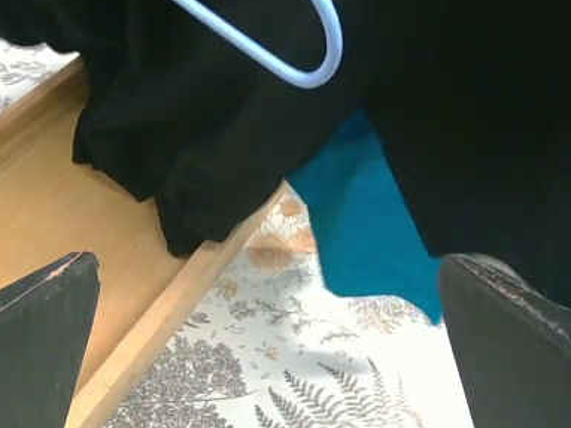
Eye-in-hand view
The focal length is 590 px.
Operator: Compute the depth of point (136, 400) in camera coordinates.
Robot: 0.442 metres
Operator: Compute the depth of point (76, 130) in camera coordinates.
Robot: 0.543 metres
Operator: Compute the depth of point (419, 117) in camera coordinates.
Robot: 0.270 metres
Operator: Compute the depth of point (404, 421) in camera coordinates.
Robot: 0.471 metres
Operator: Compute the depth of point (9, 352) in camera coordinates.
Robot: 0.101 metres
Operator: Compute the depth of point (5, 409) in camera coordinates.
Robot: 0.101 metres
